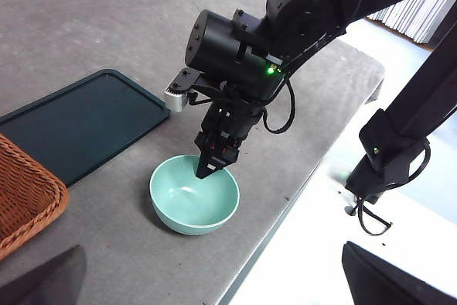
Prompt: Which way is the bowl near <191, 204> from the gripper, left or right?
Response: left

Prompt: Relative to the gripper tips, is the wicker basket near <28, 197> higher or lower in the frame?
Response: Higher.

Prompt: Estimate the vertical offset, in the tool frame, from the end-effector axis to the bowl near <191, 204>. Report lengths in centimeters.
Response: 15.9 down

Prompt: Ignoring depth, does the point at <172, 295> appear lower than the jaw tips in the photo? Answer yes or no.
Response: Yes.

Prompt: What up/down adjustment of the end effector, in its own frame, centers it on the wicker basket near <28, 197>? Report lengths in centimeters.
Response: 11.2 down

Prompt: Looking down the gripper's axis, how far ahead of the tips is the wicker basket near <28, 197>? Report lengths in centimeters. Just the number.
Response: 28.6

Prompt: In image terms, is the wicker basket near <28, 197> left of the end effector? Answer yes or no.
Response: Yes.

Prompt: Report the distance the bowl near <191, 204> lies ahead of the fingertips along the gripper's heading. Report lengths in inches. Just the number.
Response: 14.1

